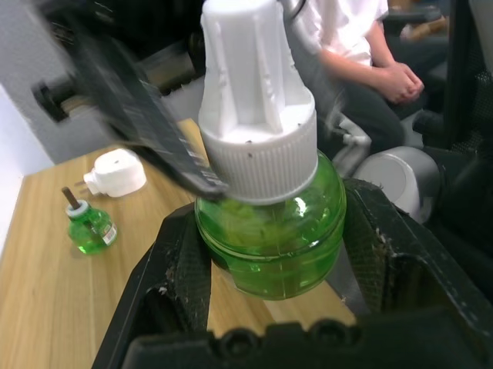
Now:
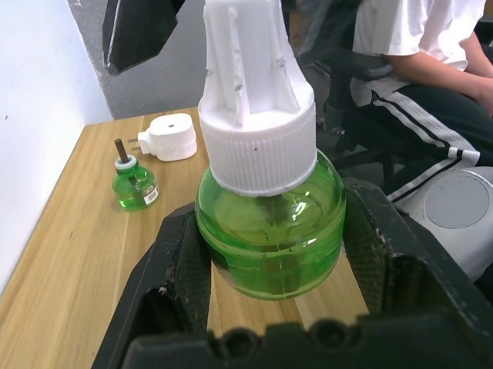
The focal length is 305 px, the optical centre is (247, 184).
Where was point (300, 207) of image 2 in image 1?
moved
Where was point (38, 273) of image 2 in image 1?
[5, 340]
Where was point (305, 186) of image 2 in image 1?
moved
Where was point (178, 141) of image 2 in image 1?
[126, 175]
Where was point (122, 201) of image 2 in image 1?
[81, 247]
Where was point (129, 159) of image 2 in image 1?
[80, 204]
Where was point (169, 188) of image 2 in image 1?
[126, 223]
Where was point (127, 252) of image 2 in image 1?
[96, 296]
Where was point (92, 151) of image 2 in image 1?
[38, 202]
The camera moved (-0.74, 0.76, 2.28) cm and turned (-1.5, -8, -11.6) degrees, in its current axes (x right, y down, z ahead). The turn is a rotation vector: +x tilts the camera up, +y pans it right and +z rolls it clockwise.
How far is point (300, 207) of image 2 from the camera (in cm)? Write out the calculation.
Match in image 1: it moved, so can't triangulate
Depth by eye ≈ 7.4 cm
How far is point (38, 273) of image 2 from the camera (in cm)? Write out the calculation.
Match in image 1: (5, 340)
Lens distortion: too large to triangulate
Depth by eye ≈ 26.9 cm
